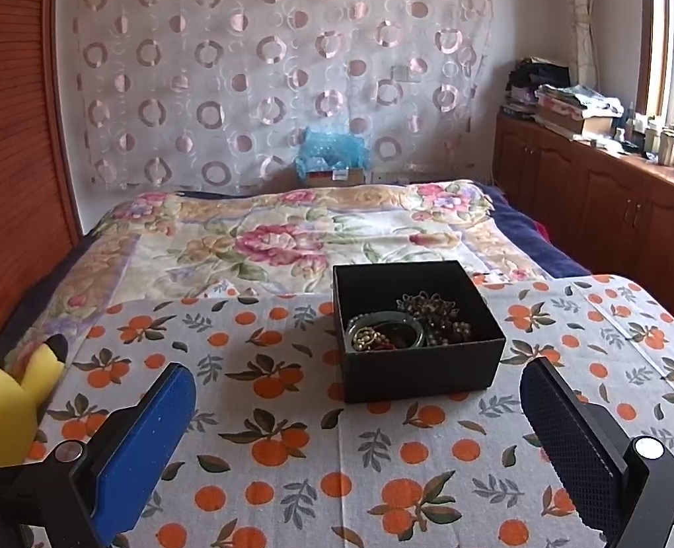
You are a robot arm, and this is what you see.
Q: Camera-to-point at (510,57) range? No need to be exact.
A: 197 centimeters
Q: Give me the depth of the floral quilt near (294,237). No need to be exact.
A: 124 centimeters
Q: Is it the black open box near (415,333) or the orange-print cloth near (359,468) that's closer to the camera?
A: The orange-print cloth
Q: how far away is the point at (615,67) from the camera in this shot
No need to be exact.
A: 156 centimeters
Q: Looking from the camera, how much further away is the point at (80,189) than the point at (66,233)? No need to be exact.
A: 86 centimeters
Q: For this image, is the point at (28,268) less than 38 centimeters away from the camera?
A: No
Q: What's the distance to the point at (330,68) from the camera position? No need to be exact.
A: 193 centimeters
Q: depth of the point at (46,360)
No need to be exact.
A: 56 centimeters
